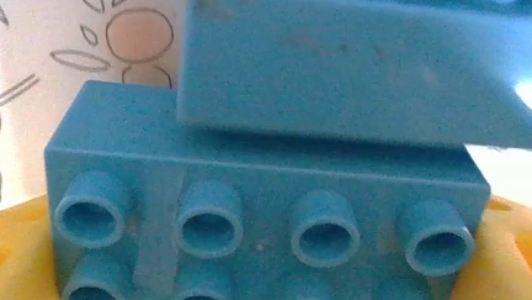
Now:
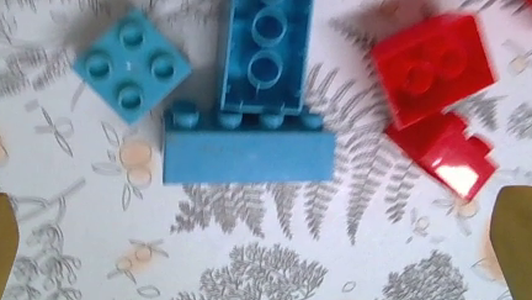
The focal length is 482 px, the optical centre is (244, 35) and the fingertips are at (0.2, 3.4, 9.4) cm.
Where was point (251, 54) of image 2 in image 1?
out of view
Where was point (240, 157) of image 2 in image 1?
[395, 72]
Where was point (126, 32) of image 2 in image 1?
out of view
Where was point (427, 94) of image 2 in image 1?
out of view
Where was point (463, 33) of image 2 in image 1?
out of view
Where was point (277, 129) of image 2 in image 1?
[504, 5]
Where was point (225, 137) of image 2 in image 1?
[359, 14]
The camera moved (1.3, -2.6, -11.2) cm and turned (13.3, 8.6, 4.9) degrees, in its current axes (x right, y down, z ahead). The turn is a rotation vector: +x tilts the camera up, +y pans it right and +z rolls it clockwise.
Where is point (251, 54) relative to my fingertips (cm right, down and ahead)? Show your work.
Same point in image 1: out of view, so can't triangulate
Depth by eye ≈ 18.2 cm
Right of the camera = (x − centre x) × depth / focal length = (251 − 244) × 18.2 / 482 = 0.3 cm
Down from the camera = (y − centre y) × depth / focal length = (54 − 35) × 18.2 / 482 = 0.7 cm
Offset = (right, down, depth) − fingertips = (0.3, 0.7, 18.2) − (0.2, 3.4, 9.4) = (0.1, -2.7, 8.8) cm
Between the fingers? no
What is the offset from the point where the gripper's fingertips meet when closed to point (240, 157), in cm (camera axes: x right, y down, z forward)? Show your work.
Same point in image 1: (395, 72)
Lens distortion: small
Corrected for the turn = (395, 72) rotated by (-13.3, -8.6, -4.9) degrees = (330, 175)
Parallax in x = 330 − 240 = 90 px
Pixels from centre = 330 − 244 = 86 px
Depth = (focal length × move right − pixels from centre × move ahead) / parallax = (482 × 1.3 − 86 × (-11.2)) / 90 = (626.6 − (-963.2)) / 90 = 1589.8 / 90 = 17.7 cm
Right of the camera = (x − centre x) × depth / focal length = (240 − 244) × 17.7 / 482 = -0.1 cm
Down from the camera = (y − centre y) × depth / focal length = (157 − 35) × 17.7 / 482 = 4.5 cm
Offset = (right, down, depth) − fingertips = (-0.1, 4.5, 17.7) − (0.2, 3.4, 9.4) = (-0.3, 1.1, 8.3) cm
Between the fingers? no
